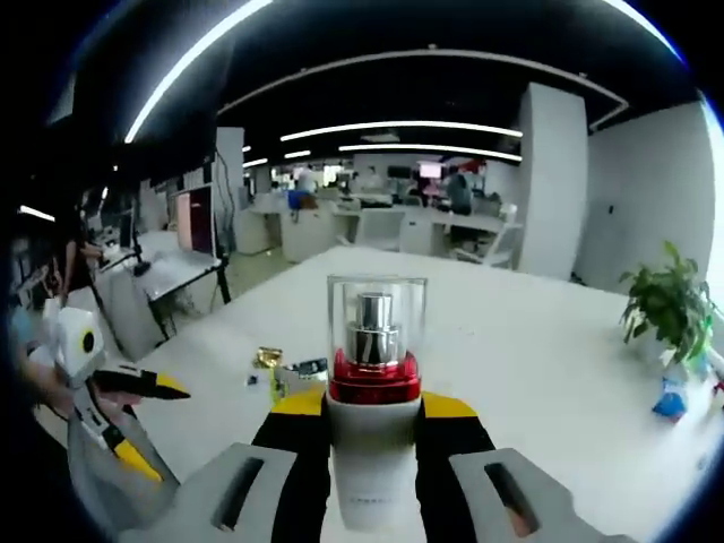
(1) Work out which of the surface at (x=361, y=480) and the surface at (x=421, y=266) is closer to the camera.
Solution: the surface at (x=361, y=480)
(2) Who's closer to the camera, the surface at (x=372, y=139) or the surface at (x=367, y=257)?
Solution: the surface at (x=367, y=257)
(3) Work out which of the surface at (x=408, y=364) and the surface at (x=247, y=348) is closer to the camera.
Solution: the surface at (x=408, y=364)
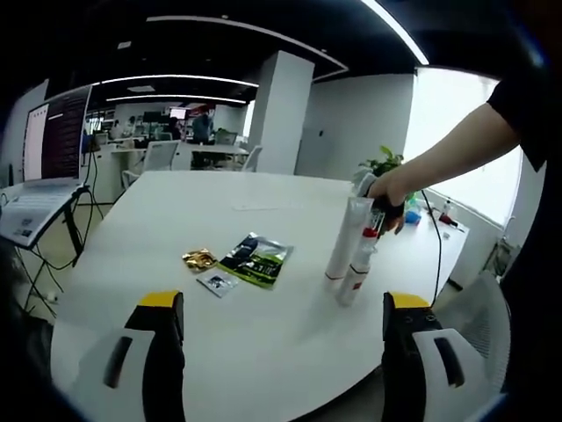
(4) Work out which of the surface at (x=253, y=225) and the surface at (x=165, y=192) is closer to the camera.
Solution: the surface at (x=253, y=225)
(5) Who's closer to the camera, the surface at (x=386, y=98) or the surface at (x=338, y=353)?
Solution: the surface at (x=338, y=353)
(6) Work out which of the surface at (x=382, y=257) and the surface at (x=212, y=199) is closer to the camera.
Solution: the surface at (x=382, y=257)
